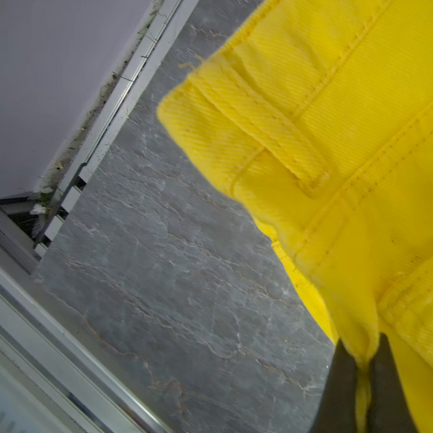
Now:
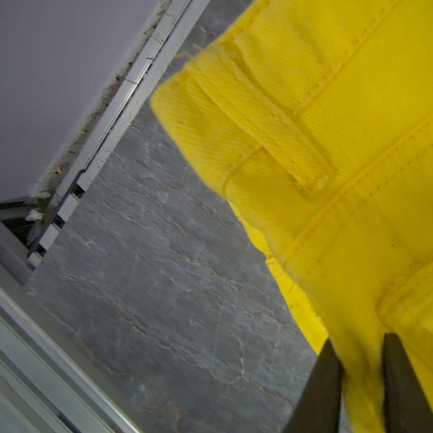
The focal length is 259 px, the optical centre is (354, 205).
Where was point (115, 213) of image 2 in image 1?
[116, 201]
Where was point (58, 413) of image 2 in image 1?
[68, 393]
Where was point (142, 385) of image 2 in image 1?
[146, 362]
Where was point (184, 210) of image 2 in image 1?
[180, 196]
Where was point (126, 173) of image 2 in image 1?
[126, 163]
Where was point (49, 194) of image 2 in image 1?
[51, 190]
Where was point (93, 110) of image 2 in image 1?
[91, 107]
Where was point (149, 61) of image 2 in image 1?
[144, 59]
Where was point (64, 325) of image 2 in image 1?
[71, 309]
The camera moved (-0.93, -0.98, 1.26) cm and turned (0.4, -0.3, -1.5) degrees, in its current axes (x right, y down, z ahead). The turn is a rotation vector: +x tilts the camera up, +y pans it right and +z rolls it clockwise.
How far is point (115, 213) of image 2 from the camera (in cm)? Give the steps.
In image 1: (116, 201)
Lens distortion: small
Corrected for the turn = (116, 201) rotated by (-0.4, 0.3, 1.5) degrees = (119, 197)
Shift in y = 197 - 213 = -16 px
Pixels from centre = 197 - 205 = -8 px
Depth = (focal length · move down - pixels from centre · move ahead) / shift = (259 · (-0.98) - (-8) · 1.26) / (-16) = (-253.82 - (-10.08)) / (-16) = -243.74 / (-16) = 15.2 cm
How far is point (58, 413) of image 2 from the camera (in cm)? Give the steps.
In image 1: (68, 393)
Lens distortion: small, but non-square pixels can throw off triangulation
Depth ≈ 19.2 cm
